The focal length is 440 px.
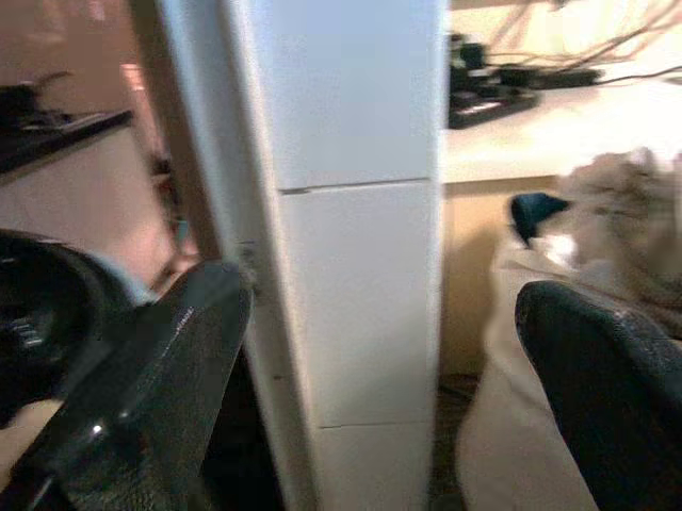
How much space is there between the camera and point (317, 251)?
347mm

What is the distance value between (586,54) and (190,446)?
3.635ft

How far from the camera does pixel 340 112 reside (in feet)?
0.966

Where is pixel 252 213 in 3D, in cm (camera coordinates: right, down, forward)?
(-6.8, -3.4, 32.1)

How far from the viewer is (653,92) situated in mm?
792

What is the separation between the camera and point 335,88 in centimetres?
28.7

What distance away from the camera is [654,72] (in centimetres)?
90.6

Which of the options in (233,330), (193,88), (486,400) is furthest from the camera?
(486,400)

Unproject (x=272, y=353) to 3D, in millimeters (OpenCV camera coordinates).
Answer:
(-64, 86, 387)

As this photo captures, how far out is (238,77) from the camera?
27.4cm

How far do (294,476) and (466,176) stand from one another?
0.411 m

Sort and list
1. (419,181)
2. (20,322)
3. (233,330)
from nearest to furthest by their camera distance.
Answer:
(233,330), (20,322), (419,181)

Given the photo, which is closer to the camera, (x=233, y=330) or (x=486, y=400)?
(x=233, y=330)

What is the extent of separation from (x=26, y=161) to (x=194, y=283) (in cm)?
114.3

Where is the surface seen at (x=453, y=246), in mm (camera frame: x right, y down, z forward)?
(154, -17, 605)

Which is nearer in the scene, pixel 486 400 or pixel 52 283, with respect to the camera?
pixel 52 283

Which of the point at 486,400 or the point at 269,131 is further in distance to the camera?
the point at 486,400

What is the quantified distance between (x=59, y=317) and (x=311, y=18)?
227 mm

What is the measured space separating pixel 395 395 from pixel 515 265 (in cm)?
17.2

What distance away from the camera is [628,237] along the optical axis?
358 millimetres

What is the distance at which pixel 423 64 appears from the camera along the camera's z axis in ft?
0.926

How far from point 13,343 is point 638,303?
0.409 meters

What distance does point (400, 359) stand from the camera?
40.8 centimetres
